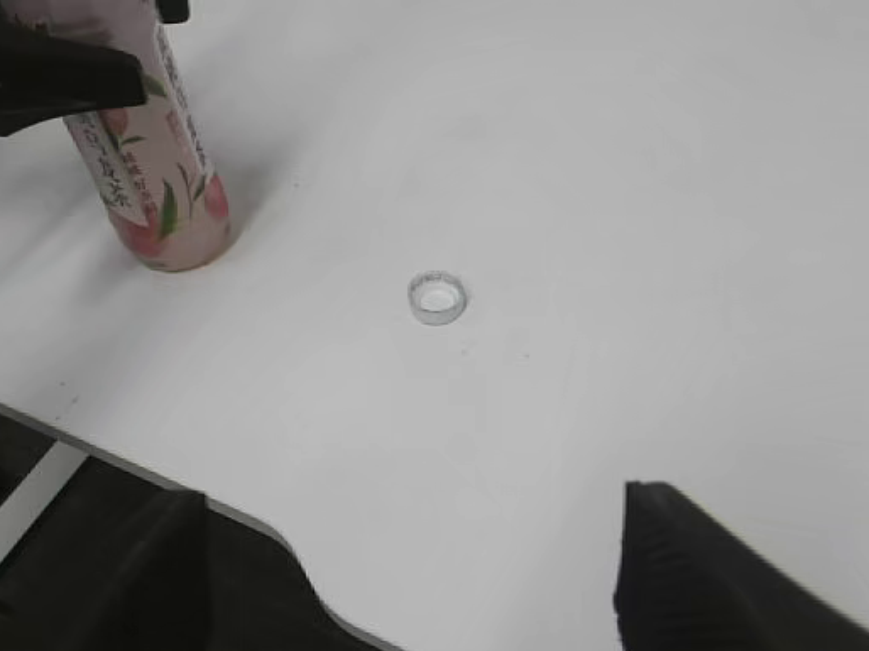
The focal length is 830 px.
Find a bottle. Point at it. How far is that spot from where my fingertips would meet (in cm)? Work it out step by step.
Where the fingertips would meet: pixel (417, 549), depth ≈ 12.1 cm
Bottle: pixel (136, 153), depth ≈ 39.3 cm
Forward = object depth − fingertip depth = 39.3 − 12.1 = 27.2 cm
Right of the fingertips ≈ -13.5 cm
Down from the fingertips ≈ -13.0 cm
Distance = √(forward² + right² + down²) = √(27.2² + (-13.5)² + (-13.0)²) = 33.0 cm
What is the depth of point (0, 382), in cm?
43.3
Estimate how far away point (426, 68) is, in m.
0.561
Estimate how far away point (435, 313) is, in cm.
43.2
